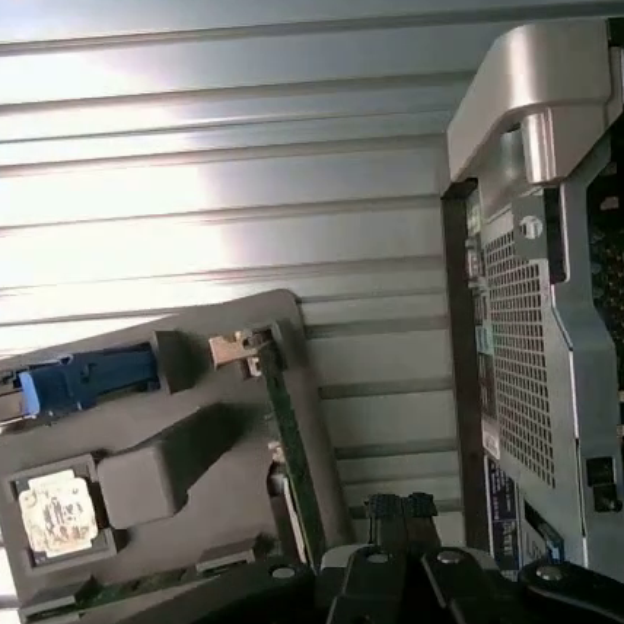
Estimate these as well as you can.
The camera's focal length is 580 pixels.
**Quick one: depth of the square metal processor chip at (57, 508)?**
~13.7 inches.

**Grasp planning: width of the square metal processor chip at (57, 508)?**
~1.7 inches.

